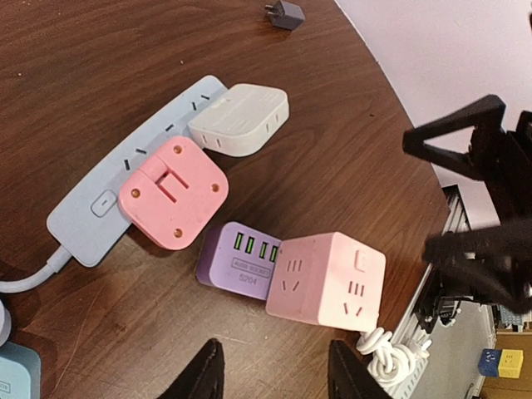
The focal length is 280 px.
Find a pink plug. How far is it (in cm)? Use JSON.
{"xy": [175, 191], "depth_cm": 16.7}
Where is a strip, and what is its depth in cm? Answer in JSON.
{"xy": [91, 220], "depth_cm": 14.8}
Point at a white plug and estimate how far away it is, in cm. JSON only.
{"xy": [238, 119], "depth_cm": 17.6}
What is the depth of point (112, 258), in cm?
17.5
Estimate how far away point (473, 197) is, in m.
0.51
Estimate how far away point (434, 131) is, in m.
0.17
